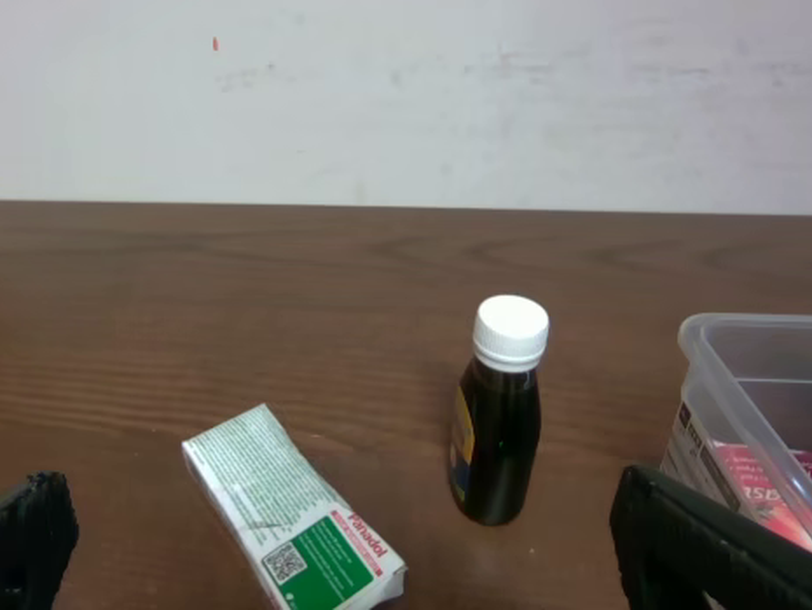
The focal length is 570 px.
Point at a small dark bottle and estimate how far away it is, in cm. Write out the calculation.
Position in the image: (496, 411)
Opposite edges: (454, 404), (541, 415)
Span in pixels = √((541 - 454)² + (415 - 404)²) = 88 px
Actual span ≈ 3.8 cm
Depth = focal length × actual span / span in pixels = 570 × 3.8 / 88 = 24.6 cm
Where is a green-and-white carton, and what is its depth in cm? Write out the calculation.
Position in the image: (327, 567)
Opposite edges: (243, 548), (335, 491)
Span in pixels = √((335 - 243)² + (548 - 491)²) = 108 px
Actual span ≈ 4.6 cm
Depth = focal length × actual span / span in pixels = 570 × 4.6 / 108 = 24.3 cm
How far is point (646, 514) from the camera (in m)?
0.079
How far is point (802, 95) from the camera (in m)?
0.497
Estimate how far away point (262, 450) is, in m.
0.277
